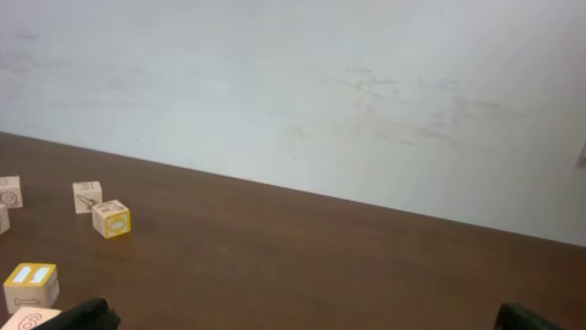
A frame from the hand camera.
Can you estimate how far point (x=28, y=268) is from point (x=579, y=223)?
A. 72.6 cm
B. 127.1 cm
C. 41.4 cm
A.
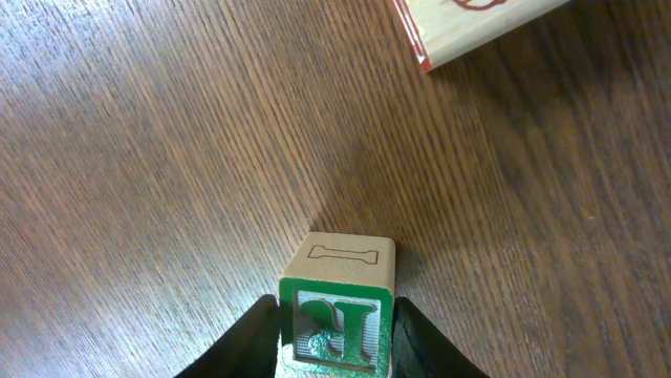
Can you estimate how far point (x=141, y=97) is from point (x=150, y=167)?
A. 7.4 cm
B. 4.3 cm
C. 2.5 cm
C.
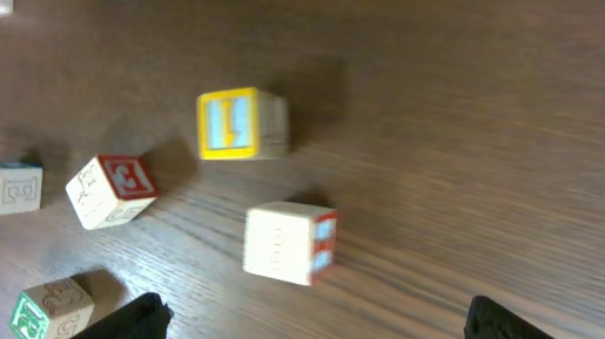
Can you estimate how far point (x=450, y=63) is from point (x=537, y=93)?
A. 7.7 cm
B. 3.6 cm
B.
